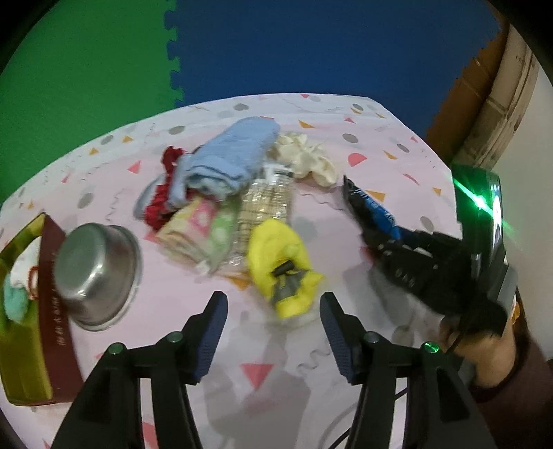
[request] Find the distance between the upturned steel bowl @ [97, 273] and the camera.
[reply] About 142 millimetres from the camera.
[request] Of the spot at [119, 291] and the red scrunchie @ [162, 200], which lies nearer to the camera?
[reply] The spot at [119, 291] is the nearer one.
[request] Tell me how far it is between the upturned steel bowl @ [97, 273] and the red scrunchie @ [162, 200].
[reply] Around 101 millimetres, point to point.
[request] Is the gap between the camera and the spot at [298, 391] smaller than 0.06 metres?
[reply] Nope.
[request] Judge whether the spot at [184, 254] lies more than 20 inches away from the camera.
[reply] Nope.
